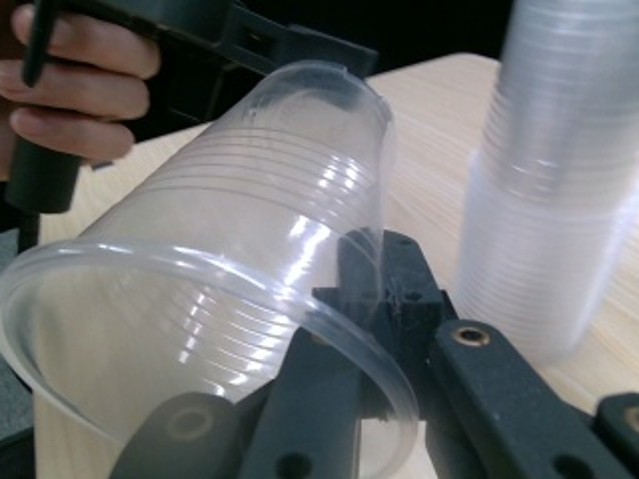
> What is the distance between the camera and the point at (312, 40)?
166 mm.
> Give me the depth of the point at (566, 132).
150 mm.
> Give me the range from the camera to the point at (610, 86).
140 mm.
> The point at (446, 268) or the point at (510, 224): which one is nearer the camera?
The point at (510, 224).
